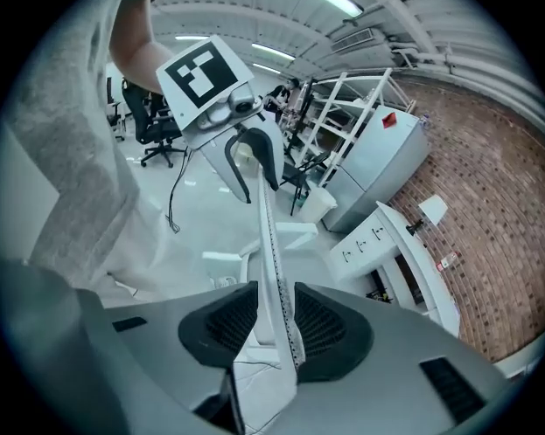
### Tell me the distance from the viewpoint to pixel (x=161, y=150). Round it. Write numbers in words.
one hundred thirty-three centimetres

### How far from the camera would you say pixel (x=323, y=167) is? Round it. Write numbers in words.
one hundred seventy-nine centimetres

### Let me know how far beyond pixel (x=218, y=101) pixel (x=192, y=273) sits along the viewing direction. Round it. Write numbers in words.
sixty-seven centimetres

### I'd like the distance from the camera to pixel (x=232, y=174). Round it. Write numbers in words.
sixteen centimetres

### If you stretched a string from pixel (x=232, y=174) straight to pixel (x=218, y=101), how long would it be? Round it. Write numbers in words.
nine centimetres

